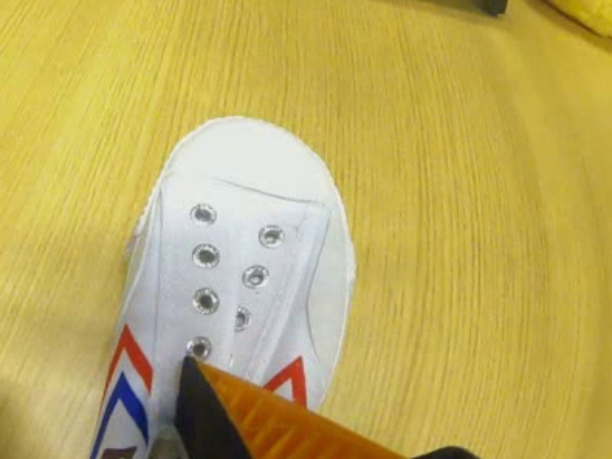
sensor-to-surface at (x=41, y=383) distance - 0.16 m
distance from camera to the surface at (x=20, y=386) - 0.16 m
the surface at (x=56, y=410) camera range - 0.16 m
